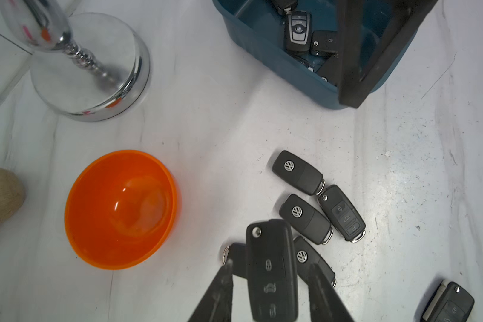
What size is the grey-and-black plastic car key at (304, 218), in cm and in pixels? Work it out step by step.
Actual span: about 6.8 cm
Edge pixels: (283, 203), (330, 237)
Apparent span = sqrt((330 - 283)^2 + (237 - 203)^2) = 58 px
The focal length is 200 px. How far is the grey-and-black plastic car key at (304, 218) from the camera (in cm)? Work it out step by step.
Depth = focal length * actual span / apparent span = 200 * 6.8 / 58 = 23.4 cm
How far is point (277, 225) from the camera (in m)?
0.13
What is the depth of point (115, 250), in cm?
20.3
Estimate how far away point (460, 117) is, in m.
0.29
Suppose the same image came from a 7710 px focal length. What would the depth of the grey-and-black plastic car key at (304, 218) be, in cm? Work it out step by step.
Depth = focal length * actual span / apparent span = 7710 * 6.8 / 58 = 903.9 cm
